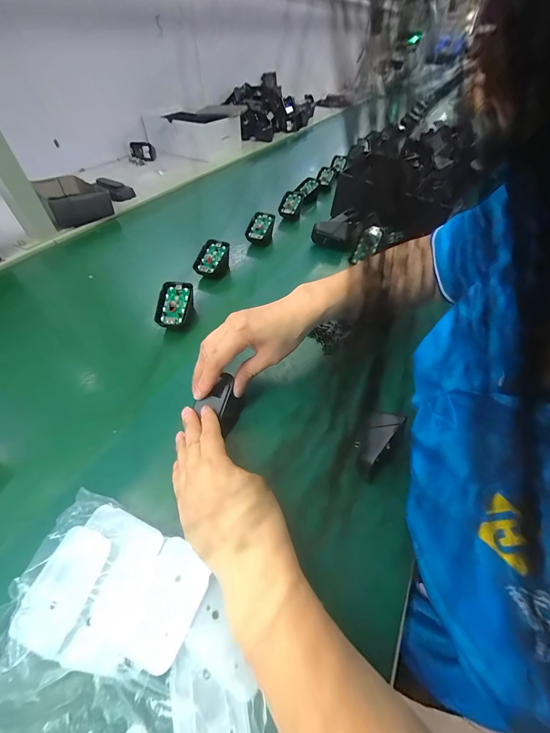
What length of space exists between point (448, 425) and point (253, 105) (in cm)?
134.1

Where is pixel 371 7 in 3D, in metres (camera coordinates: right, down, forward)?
(0.493, -1.835, 1.447)

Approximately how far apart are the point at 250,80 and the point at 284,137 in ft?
1.329

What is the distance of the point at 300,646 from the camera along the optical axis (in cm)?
15.2

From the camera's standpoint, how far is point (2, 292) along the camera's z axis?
0.494 meters

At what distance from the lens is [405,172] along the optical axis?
758 mm

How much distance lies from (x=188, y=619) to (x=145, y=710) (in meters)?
0.047

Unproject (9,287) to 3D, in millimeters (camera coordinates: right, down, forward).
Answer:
(-466, -139, 498)

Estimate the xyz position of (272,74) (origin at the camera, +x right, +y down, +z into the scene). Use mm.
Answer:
(-11, -1389, 1346)

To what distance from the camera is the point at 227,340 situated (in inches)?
10.29

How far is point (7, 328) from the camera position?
0.534 meters

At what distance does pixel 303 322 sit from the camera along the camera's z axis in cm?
27.8

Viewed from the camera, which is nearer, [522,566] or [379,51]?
[522,566]

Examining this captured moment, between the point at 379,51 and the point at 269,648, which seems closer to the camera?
the point at 269,648

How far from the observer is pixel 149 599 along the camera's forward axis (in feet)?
0.669

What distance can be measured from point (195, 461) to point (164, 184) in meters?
0.848

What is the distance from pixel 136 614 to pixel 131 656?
0.070 feet

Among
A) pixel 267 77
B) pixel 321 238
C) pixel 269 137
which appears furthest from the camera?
pixel 267 77

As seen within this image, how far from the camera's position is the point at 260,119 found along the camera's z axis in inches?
42.16

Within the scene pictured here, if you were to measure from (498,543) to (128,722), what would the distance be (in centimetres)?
24.1

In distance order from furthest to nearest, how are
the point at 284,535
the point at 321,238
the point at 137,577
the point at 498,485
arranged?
the point at 321,238 → the point at 137,577 → the point at 284,535 → the point at 498,485

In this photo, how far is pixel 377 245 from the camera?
0.491 m
